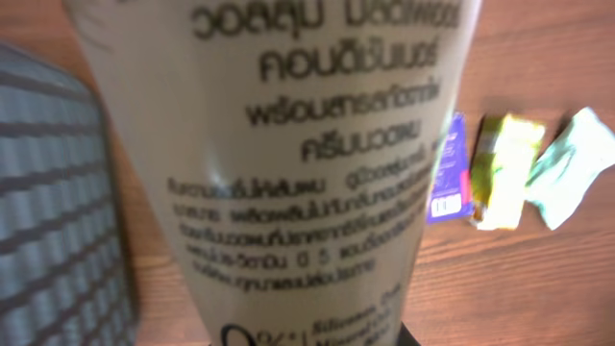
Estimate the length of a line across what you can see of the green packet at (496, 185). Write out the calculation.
Actual size ~ 14.1 cm
Edges: (484, 230), (516, 116)
Size in pixels = sqrt((516 - 484)**2 + (230 - 116)**2) = 118 px
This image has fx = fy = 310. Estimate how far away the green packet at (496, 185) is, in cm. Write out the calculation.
Depth = focal length * actual size / size in pixels = 310 * 14.1 / 118 = 37.0 cm
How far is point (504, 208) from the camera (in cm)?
37.4
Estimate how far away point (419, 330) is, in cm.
43.3
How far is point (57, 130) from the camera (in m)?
0.263
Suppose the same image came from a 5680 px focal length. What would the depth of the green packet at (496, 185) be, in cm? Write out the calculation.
Depth = focal length * actual size / size in pixels = 5680 * 14.1 / 118 = 678.7 cm
